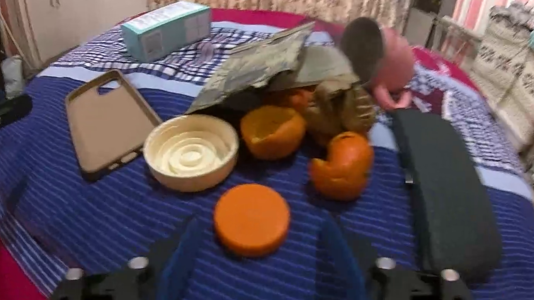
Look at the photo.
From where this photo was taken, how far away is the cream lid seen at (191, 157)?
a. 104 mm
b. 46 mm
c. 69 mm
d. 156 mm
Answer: d.
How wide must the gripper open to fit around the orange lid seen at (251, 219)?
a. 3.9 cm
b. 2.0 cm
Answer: a.
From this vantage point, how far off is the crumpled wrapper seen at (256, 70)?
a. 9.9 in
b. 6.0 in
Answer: b.
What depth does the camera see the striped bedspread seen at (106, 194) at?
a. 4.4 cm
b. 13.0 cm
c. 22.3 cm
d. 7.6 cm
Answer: b.
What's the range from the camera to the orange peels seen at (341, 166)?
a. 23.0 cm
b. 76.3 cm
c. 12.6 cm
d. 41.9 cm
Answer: c.
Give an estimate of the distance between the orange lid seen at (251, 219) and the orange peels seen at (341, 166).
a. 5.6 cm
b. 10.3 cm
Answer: a.
